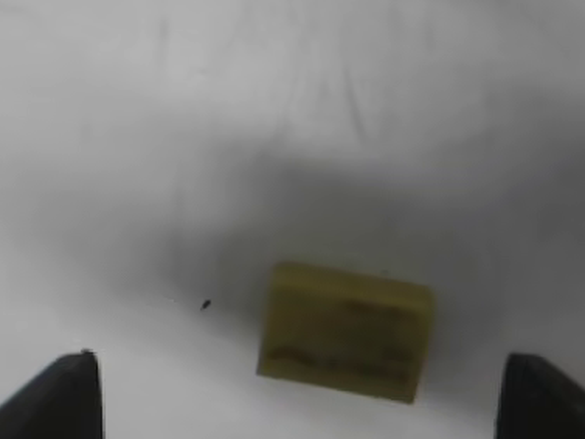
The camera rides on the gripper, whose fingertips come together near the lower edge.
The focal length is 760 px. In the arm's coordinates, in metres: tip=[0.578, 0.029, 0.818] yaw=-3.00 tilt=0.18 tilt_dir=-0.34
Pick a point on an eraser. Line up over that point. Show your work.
Eraser: at (345, 331)
Where the gripper would land: (317, 350)
Gap right in the image ≈ 0.006 m
Gap up in the image ≈ 0.004 m
Image right, in the arm's axes = (cos(yaw), sin(yaw)) = (cos(-3.00), sin(-3.00)) = (-0.990, -0.141)
Image up, in the arm's axes = (-sin(yaw), cos(yaw)) = (0.141, -0.990)
Move = gap right · image right + gap up · image up = 0.006 · (-0.990, -0.141) + 0.004 · (0.141, -0.990) = (-0.005, -0.005) m
New position = tip + move = (0.578, 0.029) + (-0.005, -0.005) = (0.573, 0.024) m
Length of the move = √((-0.005)² + (-0.005)²) = 0.007 m
Lined up before moving (within 0.02 m)? 0.007 < 0.02, so yes
